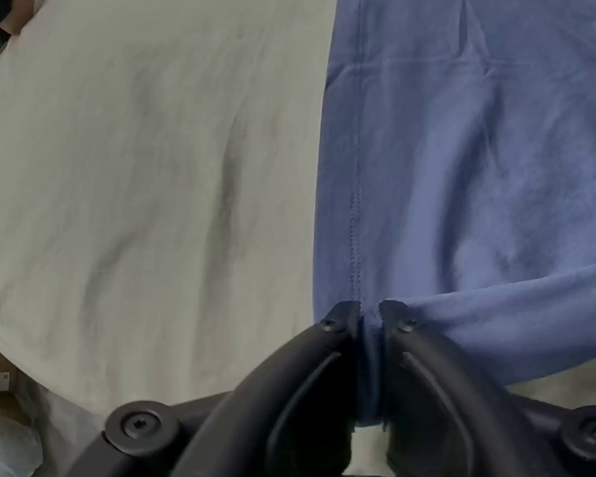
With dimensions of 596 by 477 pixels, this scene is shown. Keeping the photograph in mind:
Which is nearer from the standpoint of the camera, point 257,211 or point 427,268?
point 427,268

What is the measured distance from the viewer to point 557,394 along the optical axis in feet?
0.334

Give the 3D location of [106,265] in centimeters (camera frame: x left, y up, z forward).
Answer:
(11.1, -2.1, 16.4)

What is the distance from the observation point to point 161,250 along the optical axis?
15.7 cm

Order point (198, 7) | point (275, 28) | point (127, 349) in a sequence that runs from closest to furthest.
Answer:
point (127, 349)
point (275, 28)
point (198, 7)

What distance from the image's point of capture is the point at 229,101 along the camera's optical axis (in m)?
0.167

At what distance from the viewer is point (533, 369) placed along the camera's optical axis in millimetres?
105

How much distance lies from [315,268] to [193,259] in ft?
0.199

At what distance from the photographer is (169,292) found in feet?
0.495

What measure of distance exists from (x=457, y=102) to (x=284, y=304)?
0.132 meters

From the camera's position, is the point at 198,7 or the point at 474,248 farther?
the point at 198,7

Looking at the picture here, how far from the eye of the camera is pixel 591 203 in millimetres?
108

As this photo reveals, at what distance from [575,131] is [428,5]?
12.9 centimetres

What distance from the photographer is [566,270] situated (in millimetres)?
106

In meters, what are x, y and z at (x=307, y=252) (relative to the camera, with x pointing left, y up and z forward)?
(-0.004, -0.006, 0.139)

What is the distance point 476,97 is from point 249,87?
0.129m

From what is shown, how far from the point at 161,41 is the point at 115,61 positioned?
0.160ft

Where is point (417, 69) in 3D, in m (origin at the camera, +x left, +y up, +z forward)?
(-0.064, 0.093, 0.145)

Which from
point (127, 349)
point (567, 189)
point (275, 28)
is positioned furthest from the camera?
point (275, 28)

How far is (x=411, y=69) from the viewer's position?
0.146 meters

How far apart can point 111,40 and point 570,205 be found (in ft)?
1.210

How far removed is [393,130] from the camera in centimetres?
14.1
